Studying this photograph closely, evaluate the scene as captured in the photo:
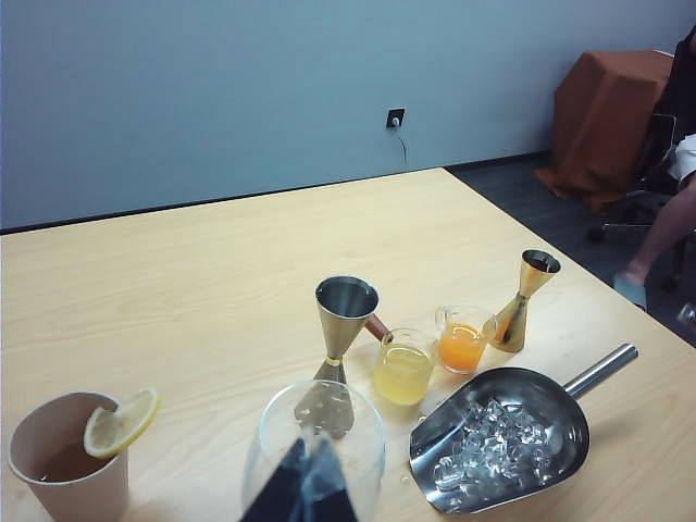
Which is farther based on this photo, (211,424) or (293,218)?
(293,218)

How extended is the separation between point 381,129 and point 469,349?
192.7 centimetres

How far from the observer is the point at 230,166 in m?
2.004

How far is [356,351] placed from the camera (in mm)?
575

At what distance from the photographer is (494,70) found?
2535 mm

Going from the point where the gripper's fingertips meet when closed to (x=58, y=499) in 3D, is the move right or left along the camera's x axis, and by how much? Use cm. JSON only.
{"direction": "left", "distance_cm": 18.8}

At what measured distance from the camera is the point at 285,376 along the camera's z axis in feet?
1.720

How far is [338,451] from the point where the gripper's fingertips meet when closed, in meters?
0.166

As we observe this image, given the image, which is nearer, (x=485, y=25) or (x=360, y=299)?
(x=360, y=299)

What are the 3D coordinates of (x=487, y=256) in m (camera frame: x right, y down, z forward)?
(0.205, -0.010, 0.775)

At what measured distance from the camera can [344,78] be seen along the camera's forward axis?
205.7 cm

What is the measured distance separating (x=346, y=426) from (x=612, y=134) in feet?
9.601

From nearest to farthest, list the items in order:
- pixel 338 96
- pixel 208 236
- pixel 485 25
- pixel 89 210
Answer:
pixel 208 236 → pixel 89 210 → pixel 338 96 → pixel 485 25

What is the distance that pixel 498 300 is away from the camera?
2.261 ft

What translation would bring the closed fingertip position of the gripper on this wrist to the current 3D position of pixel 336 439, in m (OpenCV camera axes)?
(-0.001, 0.054, 0.160)

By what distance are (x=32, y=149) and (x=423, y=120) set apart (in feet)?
5.465

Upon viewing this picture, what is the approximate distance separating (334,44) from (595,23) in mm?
1664

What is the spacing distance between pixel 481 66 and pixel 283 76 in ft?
3.609

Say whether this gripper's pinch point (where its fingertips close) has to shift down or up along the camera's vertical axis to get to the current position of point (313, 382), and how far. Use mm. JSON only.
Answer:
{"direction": "down", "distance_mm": 28}

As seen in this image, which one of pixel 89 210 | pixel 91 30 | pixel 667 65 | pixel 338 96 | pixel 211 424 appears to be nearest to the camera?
pixel 211 424

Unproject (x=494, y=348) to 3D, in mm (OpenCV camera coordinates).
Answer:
(170, 107, 613)

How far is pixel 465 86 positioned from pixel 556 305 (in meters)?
2.040

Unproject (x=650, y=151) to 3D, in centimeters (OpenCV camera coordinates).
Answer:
(158.2, -59.7, 267.6)

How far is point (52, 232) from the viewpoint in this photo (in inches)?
25.78

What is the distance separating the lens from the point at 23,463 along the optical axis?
1.097ft

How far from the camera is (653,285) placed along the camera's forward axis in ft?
7.391
